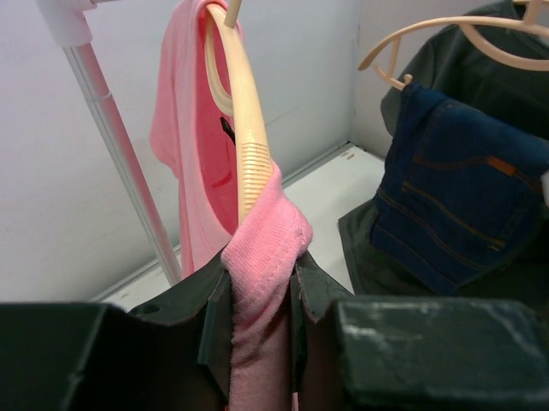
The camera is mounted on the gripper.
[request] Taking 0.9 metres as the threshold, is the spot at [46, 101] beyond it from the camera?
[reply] No
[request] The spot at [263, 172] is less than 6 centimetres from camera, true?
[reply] No
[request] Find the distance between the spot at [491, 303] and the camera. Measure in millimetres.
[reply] 34 millimetres
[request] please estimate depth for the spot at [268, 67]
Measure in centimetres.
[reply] 68.7 centimetres
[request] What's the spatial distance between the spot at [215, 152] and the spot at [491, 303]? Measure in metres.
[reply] 0.192 metres
